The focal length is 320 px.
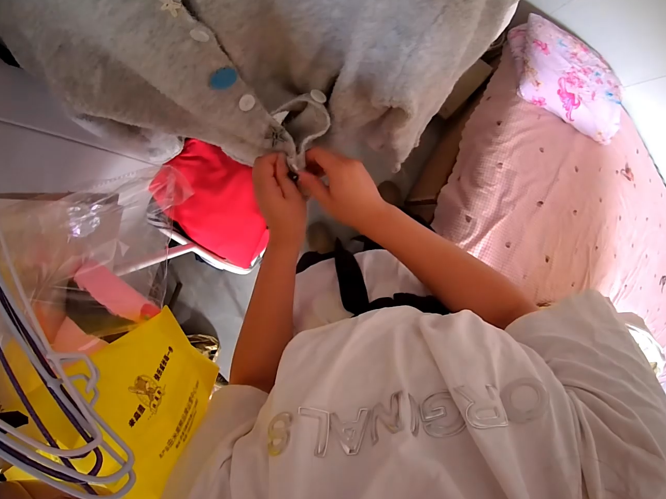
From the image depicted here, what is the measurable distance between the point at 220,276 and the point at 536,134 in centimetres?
126.3

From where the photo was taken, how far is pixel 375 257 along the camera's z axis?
44.5 cm

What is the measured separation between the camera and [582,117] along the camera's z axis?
0.700 meters

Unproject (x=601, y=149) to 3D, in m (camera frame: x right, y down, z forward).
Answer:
(0.917, -0.358, 0.764)

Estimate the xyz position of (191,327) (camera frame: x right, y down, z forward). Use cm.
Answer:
(-59.7, 32.2, 121.3)

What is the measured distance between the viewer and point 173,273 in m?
1.188

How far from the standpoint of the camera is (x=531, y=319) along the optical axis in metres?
0.259

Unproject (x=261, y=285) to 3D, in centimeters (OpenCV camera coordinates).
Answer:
(-8.7, 4.3, 37.8)

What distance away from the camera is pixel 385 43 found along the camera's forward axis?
0.722ft

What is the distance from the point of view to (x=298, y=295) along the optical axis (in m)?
0.440

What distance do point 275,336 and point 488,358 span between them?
256 millimetres

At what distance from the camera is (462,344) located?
19.9 cm

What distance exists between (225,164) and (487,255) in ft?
2.423

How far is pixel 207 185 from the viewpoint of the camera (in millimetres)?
762

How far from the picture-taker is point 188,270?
3.996 feet
